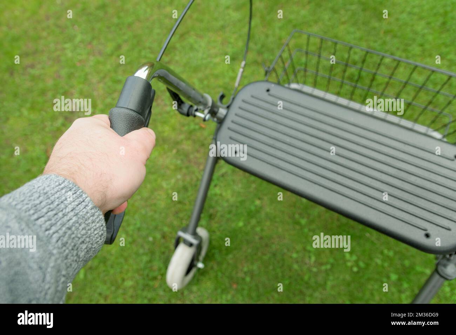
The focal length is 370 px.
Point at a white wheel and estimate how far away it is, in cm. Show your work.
Location: (185, 261)
Opposite edges: (169, 287), (205, 230)
Size in the image = sqrt((205 - 169)^2 + (287 - 230)^2) = 67 px
Actual size ≈ 16.0 cm
Distance from the camera = focal length * actual size / size in the image = 370 * 16.0 / 67 = 88.4 cm
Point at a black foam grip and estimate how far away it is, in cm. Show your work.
Location: (125, 120)
Opposite edges: (109, 117), (144, 124)
Size in the image = sqrt((144 - 109)^2 + (124 - 117)^2) = 36 px
Actual size ≈ 4.2 cm
Distance from the camera = focal length * actual size / size in the image = 370 * 4.2 / 36 = 43.2 cm
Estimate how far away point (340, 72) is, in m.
1.071
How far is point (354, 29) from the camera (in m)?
1.098
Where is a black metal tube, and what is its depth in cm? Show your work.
Location: (202, 193)
Opposite edges: (190, 234), (214, 142)
Size in the image = sqrt((214 - 190)^2 + (234 - 142)^2) = 95 px
Actual size ≈ 20.9 cm
Distance from the camera = focal length * actual size / size in the image = 370 * 20.9 / 95 = 81.4 cm
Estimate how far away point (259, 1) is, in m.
1.178
